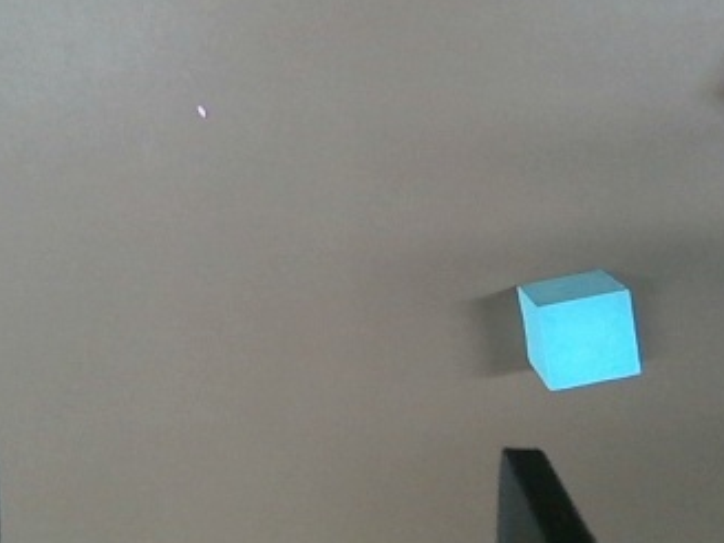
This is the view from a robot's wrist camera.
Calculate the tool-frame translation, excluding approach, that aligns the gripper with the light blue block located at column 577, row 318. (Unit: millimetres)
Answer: The gripper should go 190 mm right and 71 mm down.
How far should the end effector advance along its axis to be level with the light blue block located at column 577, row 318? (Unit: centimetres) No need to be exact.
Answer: Still 39 cm.
